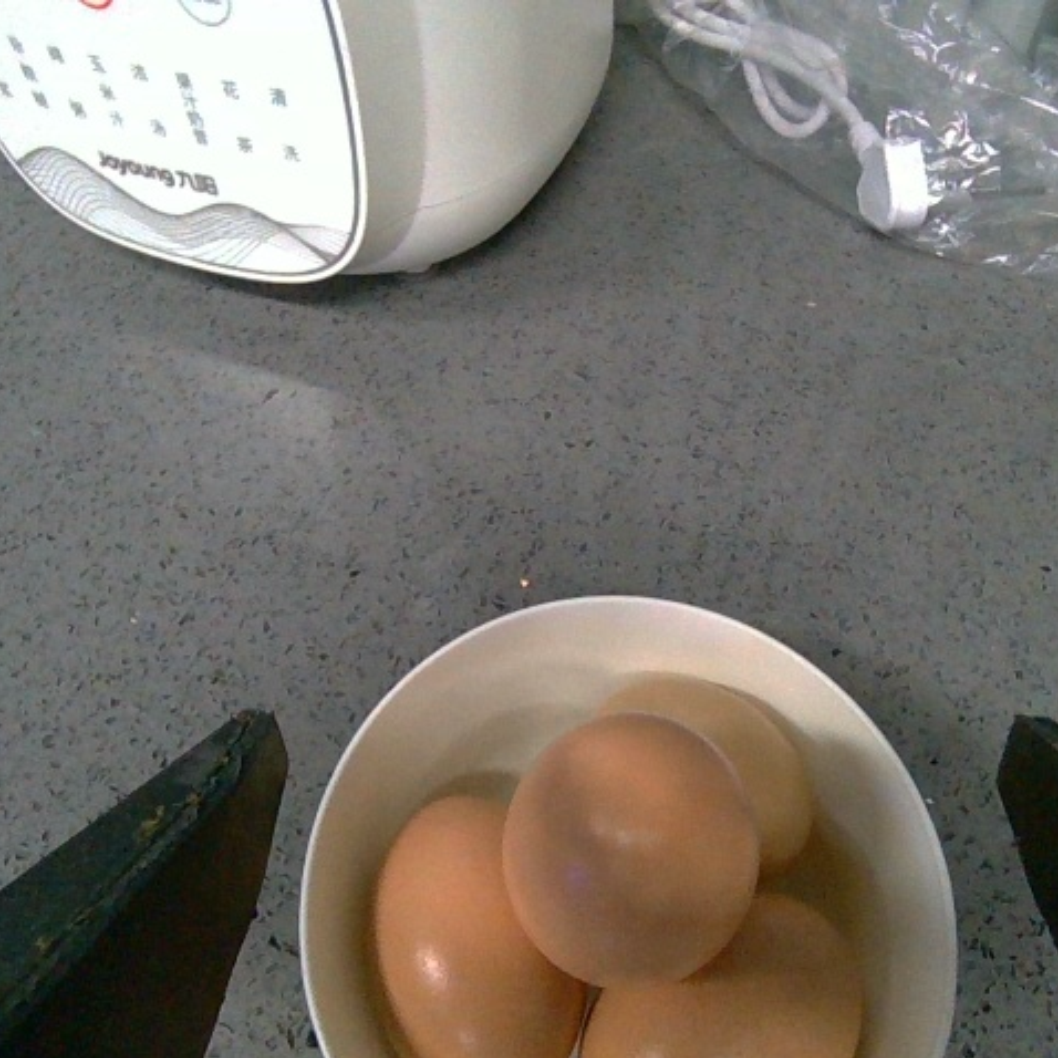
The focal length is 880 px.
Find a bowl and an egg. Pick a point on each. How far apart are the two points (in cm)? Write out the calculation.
Bowl: pixel (470, 718), depth ~ 19.6 cm
Egg: pixel (631, 831), depth ~ 12.8 cm
Difference across the image ~ 3.0 cm
Depth difference = 19.6 - 12.8 = 6.8 cm
Straight-line distance = sqrt(difference across the image**2 + depth difference**2) = sqrt(3.0**2 + 6.8**2) = 7.4 cm
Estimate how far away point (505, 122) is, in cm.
28.9
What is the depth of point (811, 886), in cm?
18.2
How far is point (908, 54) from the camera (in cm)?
36.7
